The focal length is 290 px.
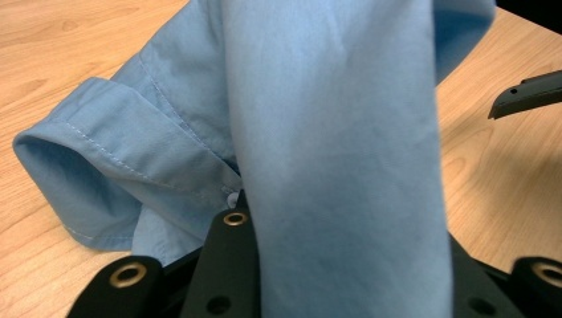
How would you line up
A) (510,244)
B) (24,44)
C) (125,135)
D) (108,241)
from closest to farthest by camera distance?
(125,135), (108,241), (510,244), (24,44)

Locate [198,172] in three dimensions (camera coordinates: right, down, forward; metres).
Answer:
(-0.030, 0.005, 0.104)

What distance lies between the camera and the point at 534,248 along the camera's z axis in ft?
0.532

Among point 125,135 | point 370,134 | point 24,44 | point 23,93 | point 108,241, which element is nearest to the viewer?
point 370,134

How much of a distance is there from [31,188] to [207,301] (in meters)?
0.146

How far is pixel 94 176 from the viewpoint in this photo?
11.1cm

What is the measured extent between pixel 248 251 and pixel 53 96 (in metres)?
0.192

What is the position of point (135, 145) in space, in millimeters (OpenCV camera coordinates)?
(-48, -5, 95)

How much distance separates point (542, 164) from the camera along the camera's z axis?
0.203 m

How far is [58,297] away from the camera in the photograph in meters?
0.120

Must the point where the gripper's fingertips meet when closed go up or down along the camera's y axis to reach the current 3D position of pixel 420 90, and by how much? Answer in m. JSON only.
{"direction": "up", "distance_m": 0.021}

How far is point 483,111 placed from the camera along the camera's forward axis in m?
0.231

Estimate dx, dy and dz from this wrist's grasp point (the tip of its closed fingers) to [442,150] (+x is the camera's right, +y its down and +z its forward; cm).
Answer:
(10.5, -1.4, 9.0)

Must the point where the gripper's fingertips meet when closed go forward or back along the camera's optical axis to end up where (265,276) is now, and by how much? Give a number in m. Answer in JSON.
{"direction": "back", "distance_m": 0.051}

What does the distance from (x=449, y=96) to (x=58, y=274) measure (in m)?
0.283

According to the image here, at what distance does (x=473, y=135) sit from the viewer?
0.212 metres

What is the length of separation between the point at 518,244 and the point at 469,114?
0.351 ft

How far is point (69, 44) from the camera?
217 mm

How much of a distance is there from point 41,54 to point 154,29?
8.2 cm

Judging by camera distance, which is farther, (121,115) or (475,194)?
(475,194)

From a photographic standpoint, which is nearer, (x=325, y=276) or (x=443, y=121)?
(x=325, y=276)

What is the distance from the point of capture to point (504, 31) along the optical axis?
1.064 feet

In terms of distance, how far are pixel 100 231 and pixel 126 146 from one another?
0.051m

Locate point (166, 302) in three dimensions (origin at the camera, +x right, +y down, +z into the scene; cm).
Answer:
(-2.7, 3.3, 6.6)

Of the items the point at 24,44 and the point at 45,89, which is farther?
the point at 24,44

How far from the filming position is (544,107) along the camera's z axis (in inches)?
9.64

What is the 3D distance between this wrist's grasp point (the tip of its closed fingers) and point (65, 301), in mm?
113
